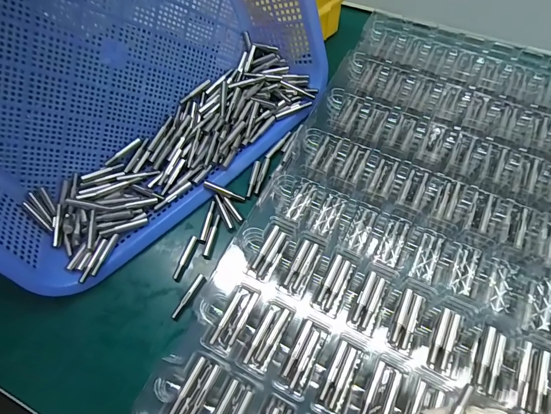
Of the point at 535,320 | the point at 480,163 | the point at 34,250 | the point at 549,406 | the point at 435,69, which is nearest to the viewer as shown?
the point at 549,406

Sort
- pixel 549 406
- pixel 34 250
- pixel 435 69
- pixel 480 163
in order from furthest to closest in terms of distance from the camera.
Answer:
pixel 435 69
pixel 480 163
pixel 34 250
pixel 549 406

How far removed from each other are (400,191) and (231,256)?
0.554 feet

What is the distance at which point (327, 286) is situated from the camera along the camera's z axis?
28.3 centimetres

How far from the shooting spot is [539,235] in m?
0.303

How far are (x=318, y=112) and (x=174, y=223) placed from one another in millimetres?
189

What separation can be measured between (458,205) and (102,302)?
33.1 centimetres

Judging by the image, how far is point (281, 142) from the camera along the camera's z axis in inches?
14.90

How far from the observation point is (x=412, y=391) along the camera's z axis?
24.5 centimetres

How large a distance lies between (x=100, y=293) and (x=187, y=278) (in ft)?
0.251

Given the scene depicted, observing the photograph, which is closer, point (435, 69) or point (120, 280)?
point (120, 280)

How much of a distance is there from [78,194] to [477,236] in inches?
14.82

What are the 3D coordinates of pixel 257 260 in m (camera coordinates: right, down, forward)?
(-0.016, 0.045, 0.295)

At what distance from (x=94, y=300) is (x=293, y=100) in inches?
11.11

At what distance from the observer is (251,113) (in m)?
0.380

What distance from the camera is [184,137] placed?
1.223 ft

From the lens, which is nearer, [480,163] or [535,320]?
[535,320]

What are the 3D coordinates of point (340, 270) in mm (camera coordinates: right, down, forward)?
(53, 53, 288)

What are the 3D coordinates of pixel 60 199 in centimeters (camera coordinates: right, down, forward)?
(-21.0, -0.7, 34.1)

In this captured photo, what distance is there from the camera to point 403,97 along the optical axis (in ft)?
1.254

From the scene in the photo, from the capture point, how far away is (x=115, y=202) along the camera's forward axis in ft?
1.128

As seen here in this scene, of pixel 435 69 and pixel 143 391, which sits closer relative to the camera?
pixel 143 391

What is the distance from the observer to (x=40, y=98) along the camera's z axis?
307mm
